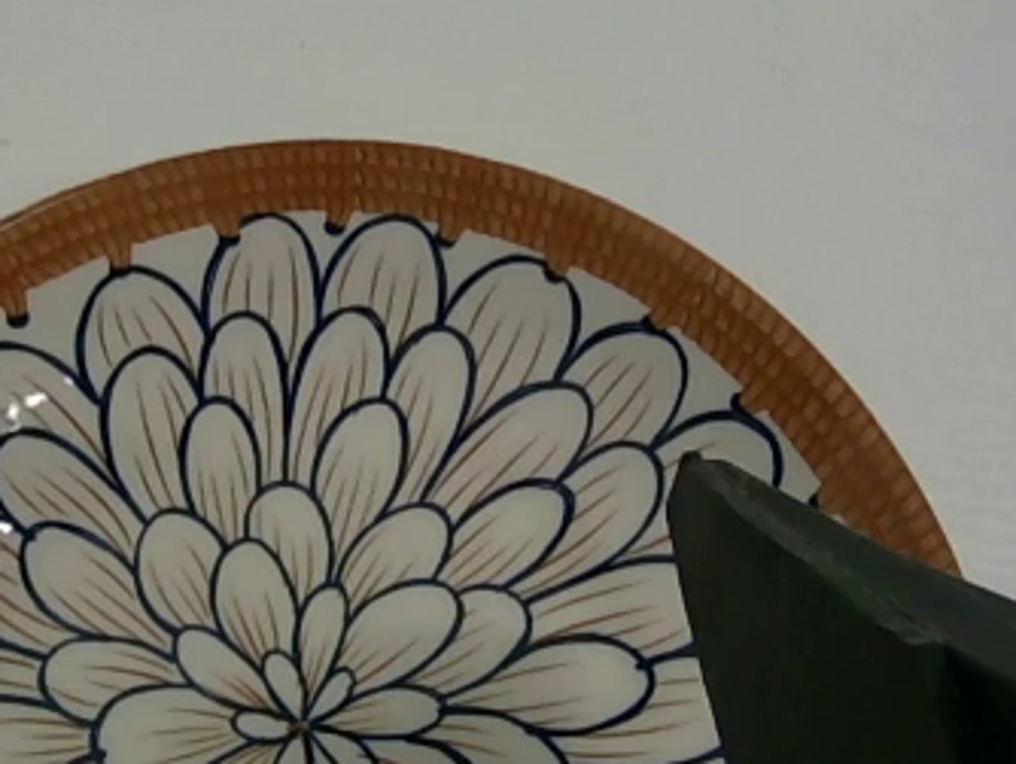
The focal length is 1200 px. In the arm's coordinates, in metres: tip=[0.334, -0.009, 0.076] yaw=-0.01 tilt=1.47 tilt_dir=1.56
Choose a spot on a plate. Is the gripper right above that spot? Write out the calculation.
Plate: pixel (320, 756)
Spot straight below the gripper: (340, 668)
Error right in the picture ≈ -0.004 m
Error up in the picture ≈ -0.014 m
Picture right, in the arm's axes = (cos(yaw), sin(yaw)) = (cos(-0.01), sin(-0.01)) = (1.000, -0.010)
Picture up, in the arm's axes = (-sin(yaw), cos(yaw)) = (0.010, 1.000)
Move = error right * picture right + error up * picture up = -0.004 * (1.000, -0.010) + (-0.014) * (0.010, 1.000) = (-0.004, -0.014) m
Target = tip + move = (0.334, -0.009) + (-0.004, -0.014) = (0.330, -0.023) m
Length of the move = sqrt((-0.004)^2 + (-0.014)^2) = 0.015 m
Lined up (within 0.02 m)? 0.015 < 0.02, so yes
